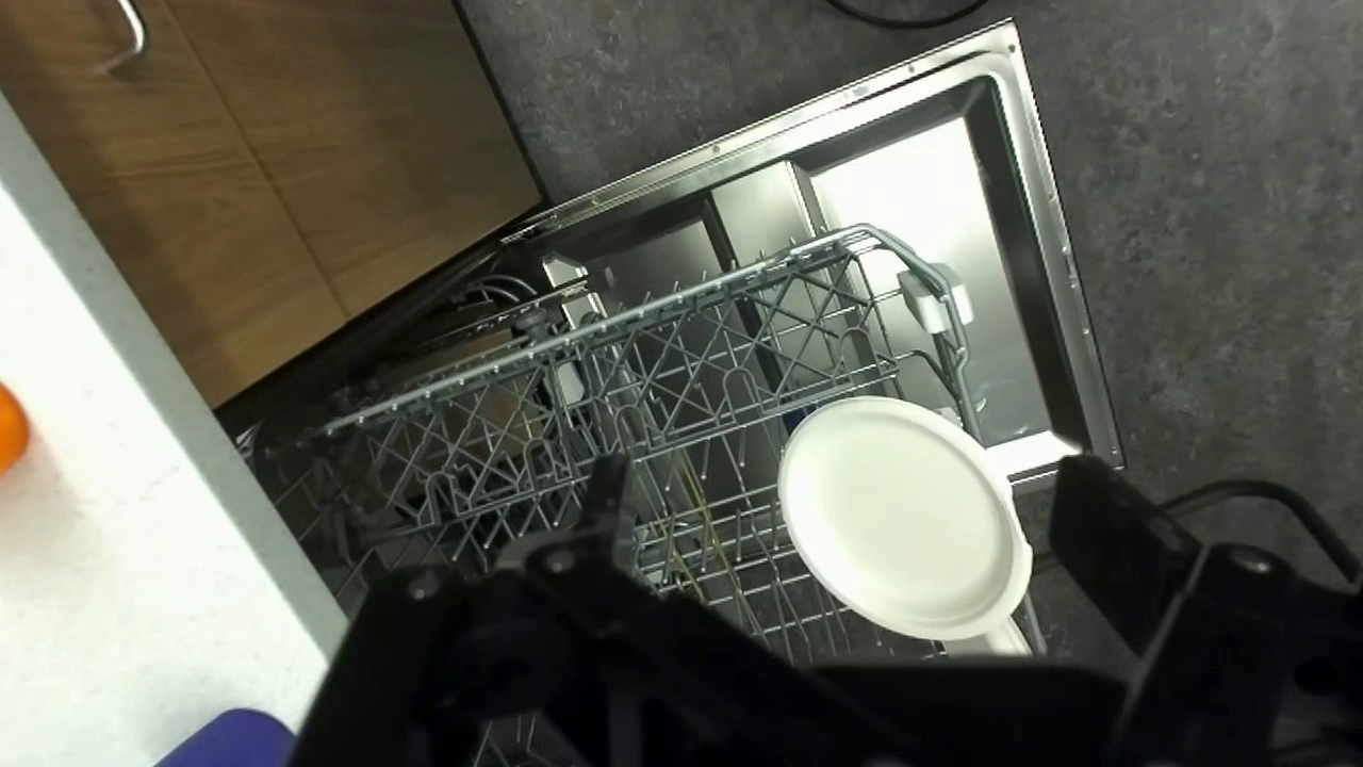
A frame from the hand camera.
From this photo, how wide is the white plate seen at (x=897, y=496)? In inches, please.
7.0
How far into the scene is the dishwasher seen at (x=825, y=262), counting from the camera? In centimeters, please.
50.0
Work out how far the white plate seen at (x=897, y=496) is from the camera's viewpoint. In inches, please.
21.1
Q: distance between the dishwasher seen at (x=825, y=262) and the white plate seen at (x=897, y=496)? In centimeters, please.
16.9
